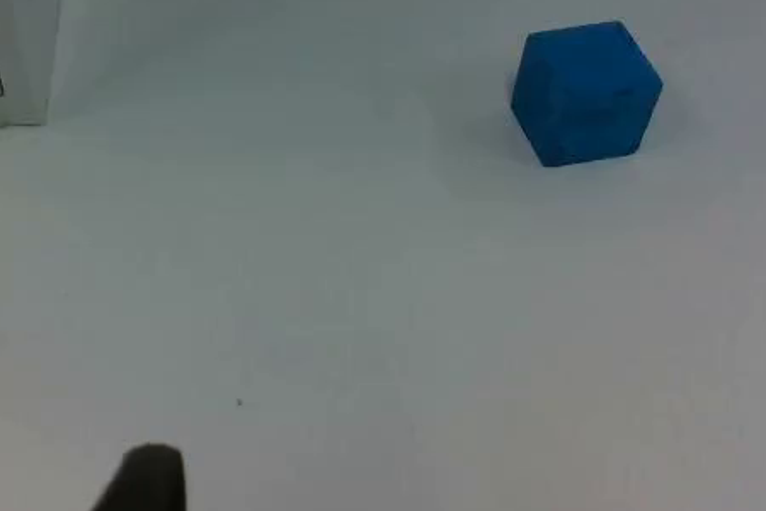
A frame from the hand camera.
Does the small blue cube-shaped block near (589, 89) measure over 16 centimetres across? Nope.
To place the small blue cube-shaped block near (589, 89) at the horizontal centre of the image, should we move it left or right? Left.
